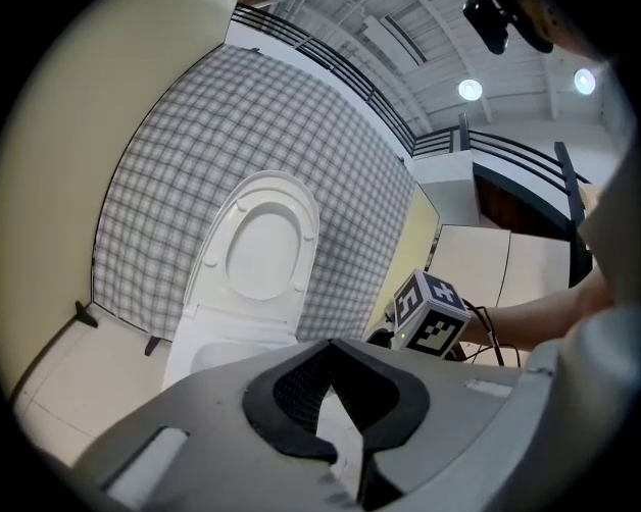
Prompt: Is it more than 0.47 m from the camera to the point at column 344, row 147? Reply YES or NO.
Response: YES

Prompt: For the point at column 228, row 139 and the point at column 376, row 312, whose distance to the camera is larger?
Response: the point at column 376, row 312

Prompt: what is distance of the point at column 353, row 176 to the camera
Report lengths in meters.
Response: ~0.894 m

Prompt: Let me know the depth of the point at column 270, row 264. Report lengths in meters.
Response: ~0.516 m

Prompt: Please report the distance between the lens and the point at column 302, row 128. Report lengths in meters.
Response: ~0.684 m

Prompt: Depth reading at the point at column 427, row 211? Report lengths in meters.
Response: ~1.439 m

